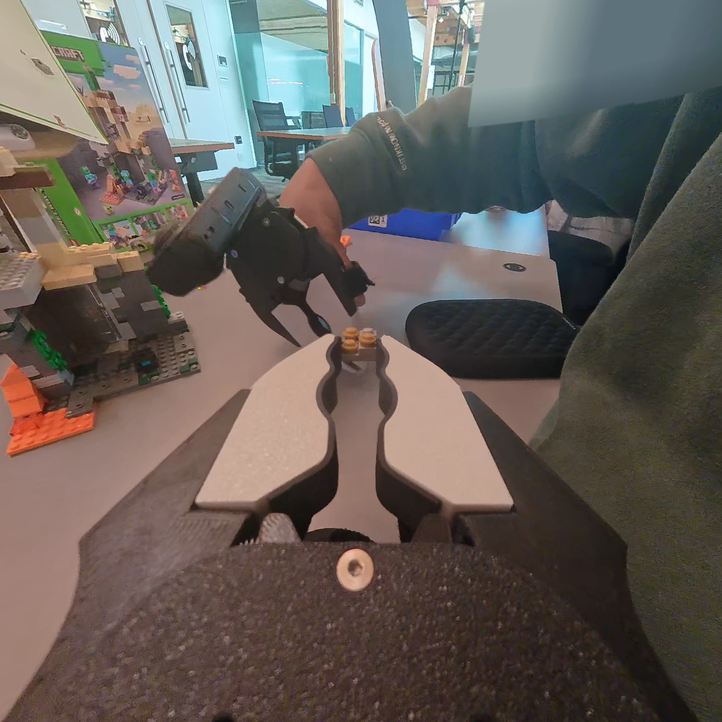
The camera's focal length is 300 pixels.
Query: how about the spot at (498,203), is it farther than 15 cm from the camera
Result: yes
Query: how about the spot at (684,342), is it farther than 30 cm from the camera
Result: no
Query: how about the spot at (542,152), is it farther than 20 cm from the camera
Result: yes
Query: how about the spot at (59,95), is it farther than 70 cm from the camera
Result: no
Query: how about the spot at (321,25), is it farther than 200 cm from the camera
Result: yes
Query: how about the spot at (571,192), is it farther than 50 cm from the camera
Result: no
